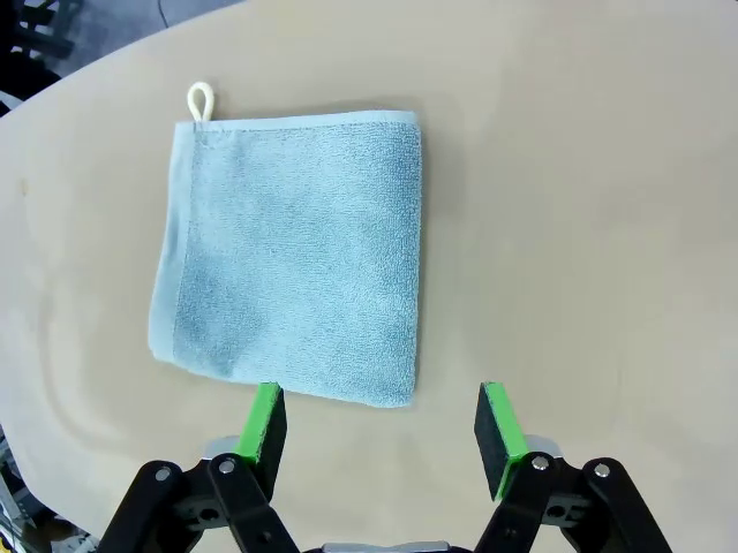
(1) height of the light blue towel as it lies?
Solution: It's 3.7cm tall.
